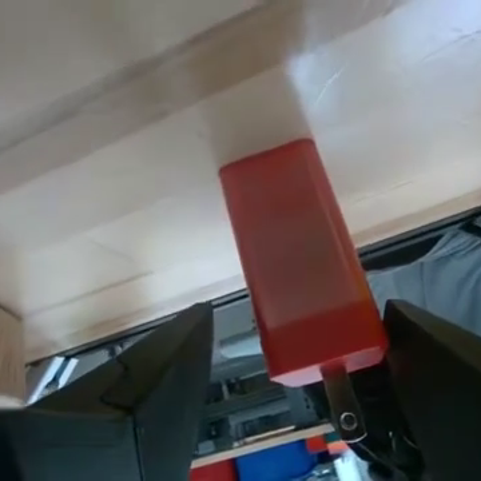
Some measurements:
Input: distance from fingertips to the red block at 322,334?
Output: 0.016 metres
